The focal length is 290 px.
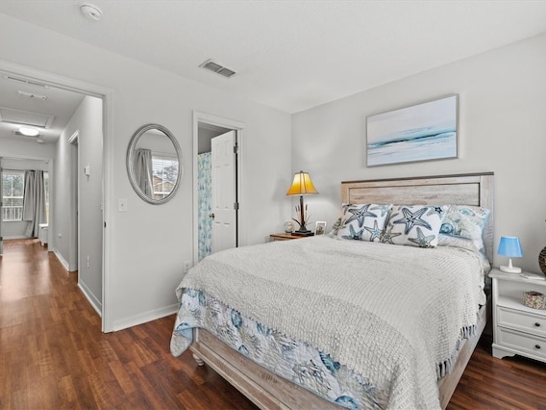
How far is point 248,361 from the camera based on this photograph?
1.57 m

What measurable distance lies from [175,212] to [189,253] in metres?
0.47

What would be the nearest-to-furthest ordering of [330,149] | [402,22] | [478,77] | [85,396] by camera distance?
[85,396]
[402,22]
[478,77]
[330,149]

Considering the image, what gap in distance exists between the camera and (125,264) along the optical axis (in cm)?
271

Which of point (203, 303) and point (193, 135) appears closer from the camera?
point (203, 303)

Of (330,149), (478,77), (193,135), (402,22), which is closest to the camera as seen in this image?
(402,22)

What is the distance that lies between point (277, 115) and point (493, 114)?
250 cm

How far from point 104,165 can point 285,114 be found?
249cm

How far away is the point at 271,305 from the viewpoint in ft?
4.60

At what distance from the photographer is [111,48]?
253 centimetres

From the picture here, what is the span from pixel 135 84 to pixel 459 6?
2.67 m

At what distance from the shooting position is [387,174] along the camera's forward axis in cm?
316

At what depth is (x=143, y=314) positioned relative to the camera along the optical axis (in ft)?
9.25

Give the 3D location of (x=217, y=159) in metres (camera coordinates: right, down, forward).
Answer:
(-0.78, -0.65, 4.18)

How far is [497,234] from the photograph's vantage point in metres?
2.42

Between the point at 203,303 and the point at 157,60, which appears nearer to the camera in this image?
the point at 203,303

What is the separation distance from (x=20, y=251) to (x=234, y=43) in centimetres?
704

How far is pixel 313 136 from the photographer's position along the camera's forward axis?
157 inches

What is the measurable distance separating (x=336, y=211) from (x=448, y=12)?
224 centimetres

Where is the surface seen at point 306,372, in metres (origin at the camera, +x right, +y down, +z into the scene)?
(0.14, 0.72, 1.25)

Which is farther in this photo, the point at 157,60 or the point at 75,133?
the point at 75,133

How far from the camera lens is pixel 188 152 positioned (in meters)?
3.11

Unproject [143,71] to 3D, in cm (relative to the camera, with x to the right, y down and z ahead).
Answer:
(-122, -126, 280)
